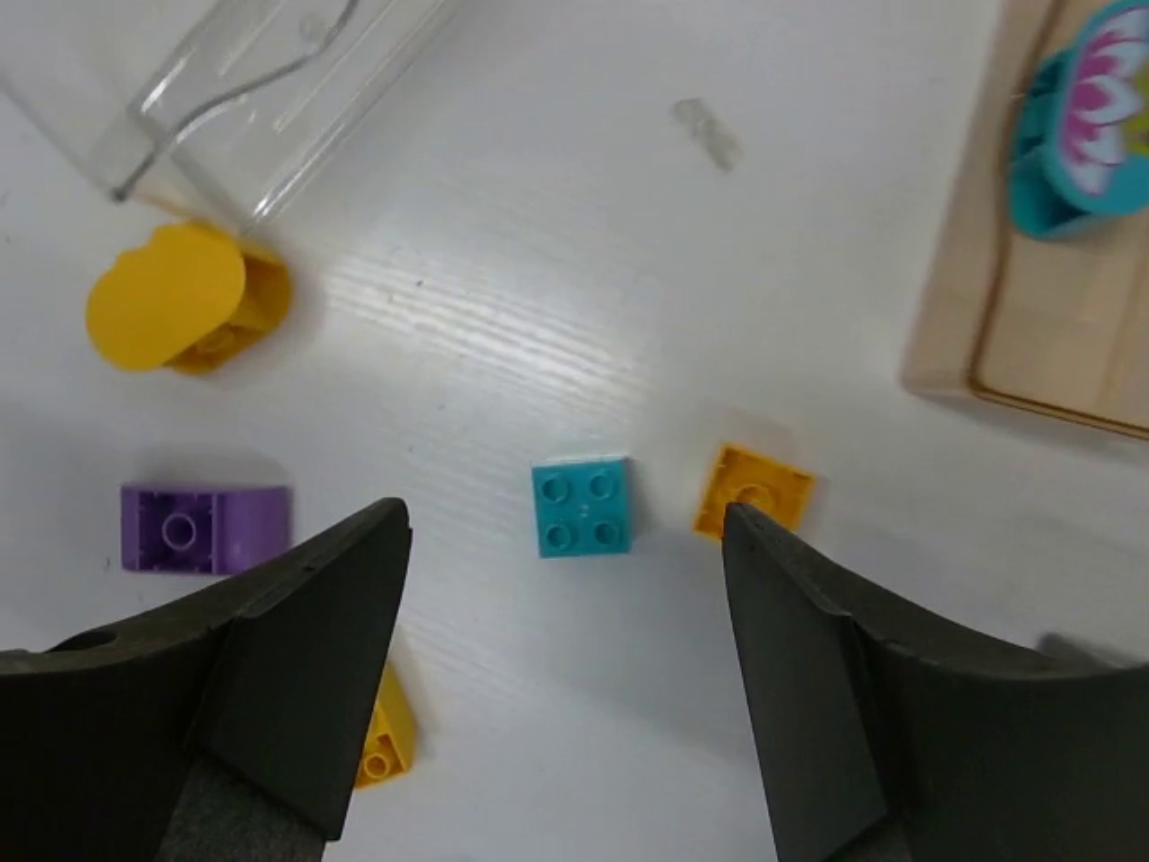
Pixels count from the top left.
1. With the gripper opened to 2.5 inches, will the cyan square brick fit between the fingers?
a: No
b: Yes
b: Yes
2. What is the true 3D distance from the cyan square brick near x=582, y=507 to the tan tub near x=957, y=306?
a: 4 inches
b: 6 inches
b: 6 inches
